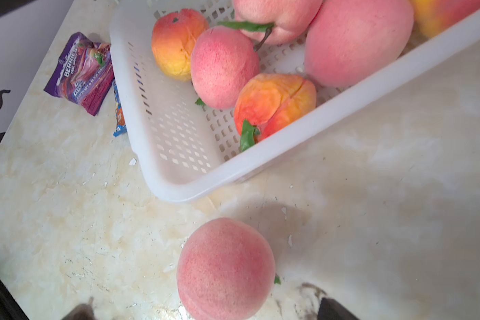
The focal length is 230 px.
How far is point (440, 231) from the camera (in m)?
0.181
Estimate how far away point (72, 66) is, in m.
0.439
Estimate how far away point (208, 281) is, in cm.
16.3
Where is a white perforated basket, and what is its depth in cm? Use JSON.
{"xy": [184, 140], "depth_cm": 24.9}
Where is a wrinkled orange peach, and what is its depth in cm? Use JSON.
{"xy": [180, 27], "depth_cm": 25.7}
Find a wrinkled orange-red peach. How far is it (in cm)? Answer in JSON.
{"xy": [442, 3], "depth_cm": 16.9}
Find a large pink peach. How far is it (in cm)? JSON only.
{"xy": [225, 269], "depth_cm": 16.3}
